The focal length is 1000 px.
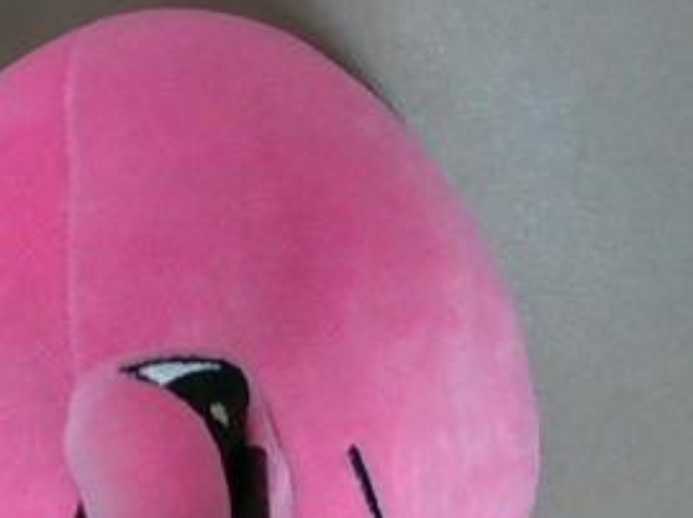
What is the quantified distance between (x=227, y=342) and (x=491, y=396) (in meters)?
0.06

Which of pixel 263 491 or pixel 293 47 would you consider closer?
pixel 263 491

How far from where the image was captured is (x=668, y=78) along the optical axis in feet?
0.91

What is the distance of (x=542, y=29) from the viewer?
0.27 metres

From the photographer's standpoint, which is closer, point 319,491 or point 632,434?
point 319,491

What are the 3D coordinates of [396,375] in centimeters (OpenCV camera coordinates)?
(0.9, 2.1, 18.5)

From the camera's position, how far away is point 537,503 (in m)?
0.32

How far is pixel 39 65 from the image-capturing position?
204mm

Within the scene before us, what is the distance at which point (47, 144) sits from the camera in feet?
0.62

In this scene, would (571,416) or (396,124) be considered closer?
(396,124)

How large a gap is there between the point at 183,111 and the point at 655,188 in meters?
0.15

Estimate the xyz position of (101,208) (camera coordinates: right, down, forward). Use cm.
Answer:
(-4.5, -0.9, 18.0)

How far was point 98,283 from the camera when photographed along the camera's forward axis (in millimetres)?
174

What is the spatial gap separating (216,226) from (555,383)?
0.516 feet

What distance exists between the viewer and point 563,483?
1.036 ft

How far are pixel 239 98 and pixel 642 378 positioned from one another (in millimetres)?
168

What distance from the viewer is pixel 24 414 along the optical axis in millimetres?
171

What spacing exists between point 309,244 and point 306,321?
1.5 centimetres

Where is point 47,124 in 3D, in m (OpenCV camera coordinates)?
(-0.060, -0.027, 0.192)

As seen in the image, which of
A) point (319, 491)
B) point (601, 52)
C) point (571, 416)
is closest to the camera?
point (319, 491)

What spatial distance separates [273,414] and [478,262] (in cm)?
7.8

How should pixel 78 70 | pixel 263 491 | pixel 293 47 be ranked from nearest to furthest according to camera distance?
1. pixel 263 491
2. pixel 78 70
3. pixel 293 47

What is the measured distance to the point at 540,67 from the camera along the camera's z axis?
0.28 metres
